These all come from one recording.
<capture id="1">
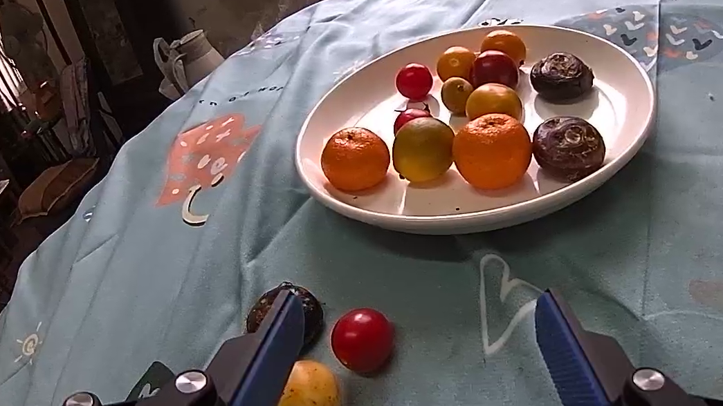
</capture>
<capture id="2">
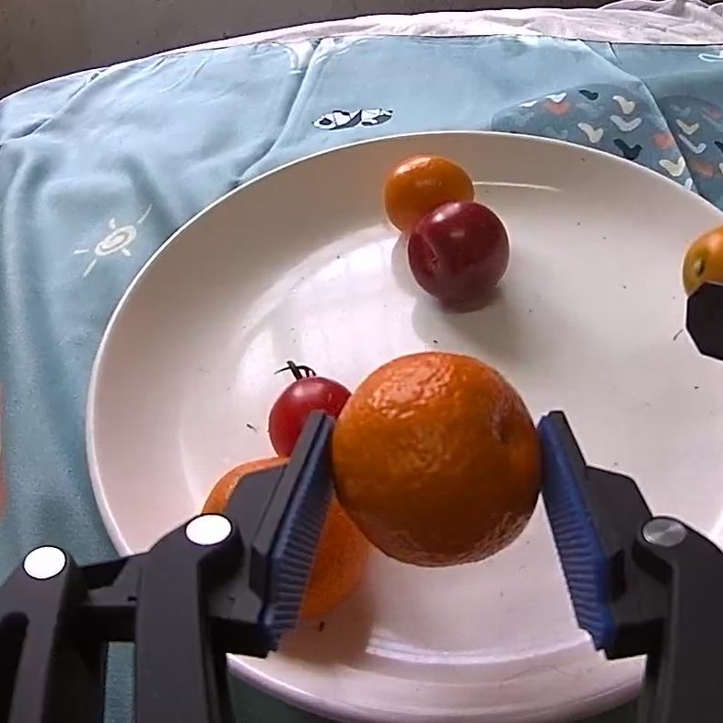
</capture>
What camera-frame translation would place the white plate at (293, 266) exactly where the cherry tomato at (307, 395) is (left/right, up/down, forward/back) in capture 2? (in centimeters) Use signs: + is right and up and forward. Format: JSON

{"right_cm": 2.4, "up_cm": -4.0, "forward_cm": -8.0}

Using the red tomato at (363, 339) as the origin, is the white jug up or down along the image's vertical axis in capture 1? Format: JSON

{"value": "up"}

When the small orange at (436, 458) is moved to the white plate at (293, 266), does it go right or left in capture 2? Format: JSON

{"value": "left"}

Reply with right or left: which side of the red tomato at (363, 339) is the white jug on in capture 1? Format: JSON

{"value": "left"}

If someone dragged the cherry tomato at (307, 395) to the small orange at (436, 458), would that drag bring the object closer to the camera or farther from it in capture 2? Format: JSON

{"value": "closer"}

